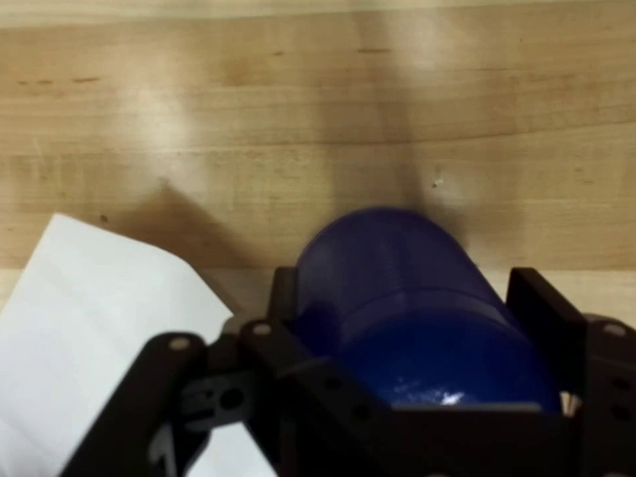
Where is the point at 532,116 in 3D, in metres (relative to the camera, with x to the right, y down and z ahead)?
(0.084, -0.048, 0.190)

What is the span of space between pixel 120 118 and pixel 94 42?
3.2 cm

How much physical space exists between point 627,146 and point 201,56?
17.2cm

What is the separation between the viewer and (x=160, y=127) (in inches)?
8.03

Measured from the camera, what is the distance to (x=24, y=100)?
0.207m

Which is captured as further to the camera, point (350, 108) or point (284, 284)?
point (350, 108)

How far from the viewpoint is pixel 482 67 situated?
188 mm

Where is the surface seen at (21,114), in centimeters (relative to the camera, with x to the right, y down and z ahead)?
(-12.7, -5.3, 20.8)

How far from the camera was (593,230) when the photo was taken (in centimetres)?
19.8

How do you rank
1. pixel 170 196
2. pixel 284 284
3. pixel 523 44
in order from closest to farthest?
pixel 284 284 < pixel 523 44 < pixel 170 196

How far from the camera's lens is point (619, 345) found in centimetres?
11.4

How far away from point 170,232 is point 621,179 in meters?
0.188

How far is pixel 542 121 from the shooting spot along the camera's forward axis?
0.190 meters

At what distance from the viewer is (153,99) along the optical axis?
0.661 ft

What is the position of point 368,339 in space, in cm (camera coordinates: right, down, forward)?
(1.3, 2.5, 12.1)

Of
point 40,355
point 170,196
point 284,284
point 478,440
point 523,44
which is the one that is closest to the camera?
point 478,440

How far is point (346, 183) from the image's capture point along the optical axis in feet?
0.664

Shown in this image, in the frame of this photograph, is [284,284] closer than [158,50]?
Yes

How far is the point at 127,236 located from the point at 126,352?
5.7 centimetres

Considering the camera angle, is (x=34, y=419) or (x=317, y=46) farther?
(x=34, y=419)

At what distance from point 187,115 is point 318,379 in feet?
0.475

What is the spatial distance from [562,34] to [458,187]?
6.8 centimetres

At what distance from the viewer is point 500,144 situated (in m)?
0.194
